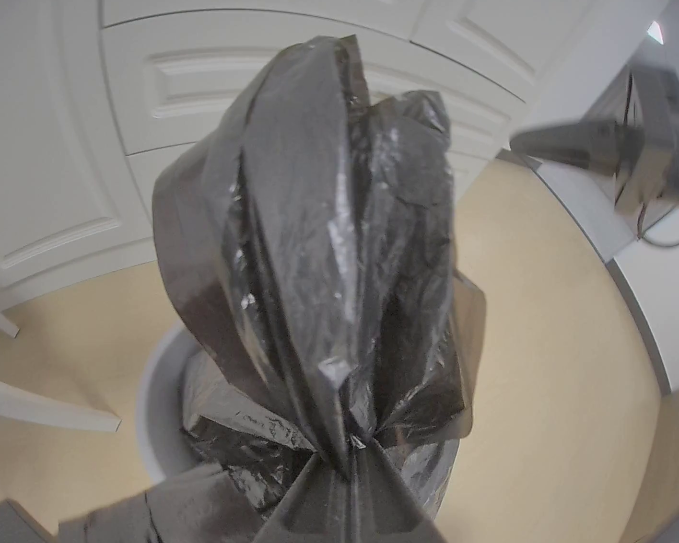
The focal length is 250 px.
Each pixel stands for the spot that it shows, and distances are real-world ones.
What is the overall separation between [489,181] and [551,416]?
1.148 m

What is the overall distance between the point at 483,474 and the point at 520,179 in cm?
177.0

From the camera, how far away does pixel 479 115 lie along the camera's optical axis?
458 millimetres

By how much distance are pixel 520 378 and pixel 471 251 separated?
0.429 meters

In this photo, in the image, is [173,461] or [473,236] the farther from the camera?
[473,236]

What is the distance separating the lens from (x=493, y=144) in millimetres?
553

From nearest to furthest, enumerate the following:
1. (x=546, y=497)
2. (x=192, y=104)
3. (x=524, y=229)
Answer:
1. (x=192, y=104)
2. (x=546, y=497)
3. (x=524, y=229)

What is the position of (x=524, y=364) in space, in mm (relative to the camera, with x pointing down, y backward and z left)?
(254, -577, -539)

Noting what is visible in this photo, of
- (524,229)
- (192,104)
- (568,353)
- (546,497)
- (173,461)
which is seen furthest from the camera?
(524,229)

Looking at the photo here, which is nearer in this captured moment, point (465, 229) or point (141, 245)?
point (141, 245)

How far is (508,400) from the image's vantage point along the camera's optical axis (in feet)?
1.632

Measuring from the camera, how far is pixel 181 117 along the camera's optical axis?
284 millimetres

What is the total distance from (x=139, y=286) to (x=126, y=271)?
2.25 inches

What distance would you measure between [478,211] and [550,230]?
2.162ft

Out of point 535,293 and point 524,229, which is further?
point 524,229

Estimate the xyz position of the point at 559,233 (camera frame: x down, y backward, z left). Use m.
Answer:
(-0.282, -1.199, -1.325)

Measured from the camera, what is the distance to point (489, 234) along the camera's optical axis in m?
0.879

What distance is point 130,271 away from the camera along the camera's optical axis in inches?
17.81

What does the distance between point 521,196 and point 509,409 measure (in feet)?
4.233

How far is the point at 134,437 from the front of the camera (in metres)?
0.284

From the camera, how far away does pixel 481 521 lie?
1.032 feet

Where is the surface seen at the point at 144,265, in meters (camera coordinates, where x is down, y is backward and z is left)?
(-0.026, -0.468, 0.427)

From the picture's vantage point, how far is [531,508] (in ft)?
1.116
